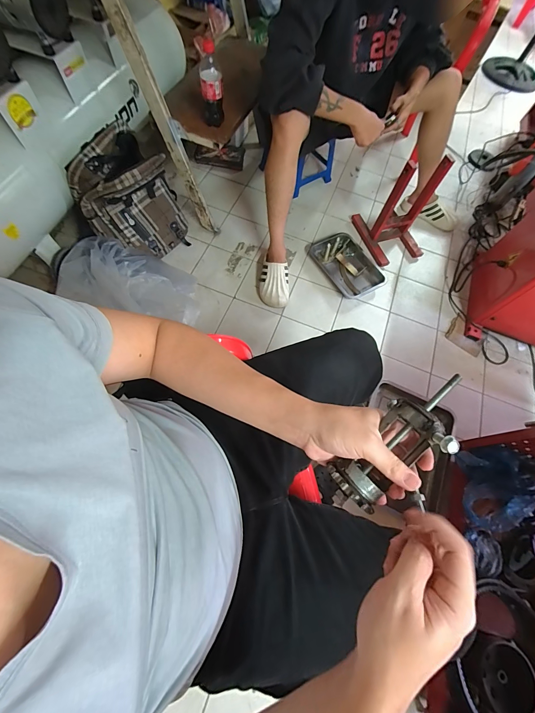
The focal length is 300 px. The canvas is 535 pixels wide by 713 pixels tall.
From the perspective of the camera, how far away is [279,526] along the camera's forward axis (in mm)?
431

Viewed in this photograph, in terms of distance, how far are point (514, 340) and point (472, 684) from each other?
41.08 inches

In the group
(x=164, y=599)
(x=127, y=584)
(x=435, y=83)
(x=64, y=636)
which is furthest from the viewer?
(x=435, y=83)

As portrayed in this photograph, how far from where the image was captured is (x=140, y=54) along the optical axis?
70.2cm

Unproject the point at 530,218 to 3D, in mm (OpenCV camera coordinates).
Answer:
(905, -480, 1008)

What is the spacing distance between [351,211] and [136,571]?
4.810ft

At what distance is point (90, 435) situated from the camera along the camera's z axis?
0.757 feet

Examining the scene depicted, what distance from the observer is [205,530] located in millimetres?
330

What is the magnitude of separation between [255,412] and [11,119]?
91.9 centimetres

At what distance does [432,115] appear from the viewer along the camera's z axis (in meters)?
1.019

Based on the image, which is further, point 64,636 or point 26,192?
point 26,192

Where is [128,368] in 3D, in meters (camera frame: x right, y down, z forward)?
(-0.153, 0.011, 0.336)

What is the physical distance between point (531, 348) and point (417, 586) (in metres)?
1.326

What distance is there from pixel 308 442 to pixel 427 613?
147 mm

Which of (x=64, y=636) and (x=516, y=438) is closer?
(x=64, y=636)

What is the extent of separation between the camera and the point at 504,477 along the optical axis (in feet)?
2.725

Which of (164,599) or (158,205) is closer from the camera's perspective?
(164,599)

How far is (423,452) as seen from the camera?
0.291m

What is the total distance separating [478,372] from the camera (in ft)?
3.638

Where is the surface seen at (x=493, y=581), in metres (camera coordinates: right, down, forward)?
(0.559, 0.550, 0.767)

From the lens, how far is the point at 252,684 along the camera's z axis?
0.375 metres

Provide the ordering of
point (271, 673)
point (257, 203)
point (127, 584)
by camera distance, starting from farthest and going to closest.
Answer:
point (257, 203) → point (271, 673) → point (127, 584)

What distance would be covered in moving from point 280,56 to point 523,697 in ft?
4.991
